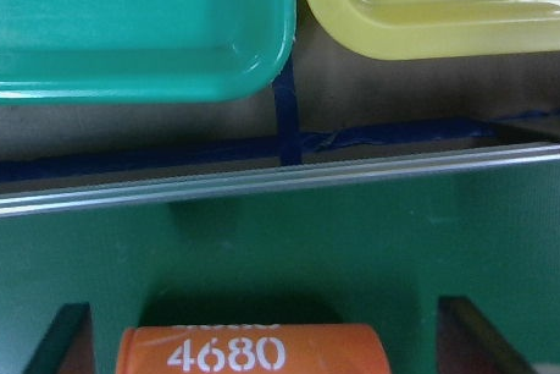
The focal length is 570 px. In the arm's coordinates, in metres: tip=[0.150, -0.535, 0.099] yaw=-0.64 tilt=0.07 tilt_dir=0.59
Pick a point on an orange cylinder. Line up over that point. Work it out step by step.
Orange cylinder: at (328, 361)
Where the gripper would land: (250, 272)
Error right in the picture ≈ 0.020 m
Error up in the picture ≈ -0.017 m
Picture right, in the arm's axes = (cos(yaw), sin(yaw)) = (cos(-0.64), sin(-0.64)) = (0.802, -0.597)
Picture up, in the arm's axes = (-sin(yaw), cos(yaw)) = (0.597, 0.802)
Move = error right × picture right + error up × picture up = 0.020 × (0.802, -0.597) + (-0.017) × (0.597, 0.802) = (0.006, -0.026) m
New position = tip + move = (0.150, -0.535) + (0.006, -0.026) = (0.156, -0.561) m
Distance to move = √(0.006² + (-0.026)²) = 0.027 m
Already lined up (within 0.02 m)? 0.027 ≥ 0.02, so no
